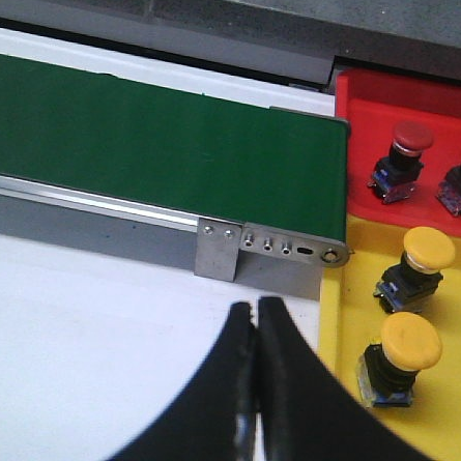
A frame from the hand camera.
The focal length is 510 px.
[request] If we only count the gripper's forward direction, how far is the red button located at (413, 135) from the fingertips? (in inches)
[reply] 13.9 inches ahead.
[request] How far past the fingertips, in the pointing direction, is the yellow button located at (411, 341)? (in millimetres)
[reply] Around 164 millimetres to go.
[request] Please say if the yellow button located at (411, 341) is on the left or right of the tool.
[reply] Right!
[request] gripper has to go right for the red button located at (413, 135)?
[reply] yep
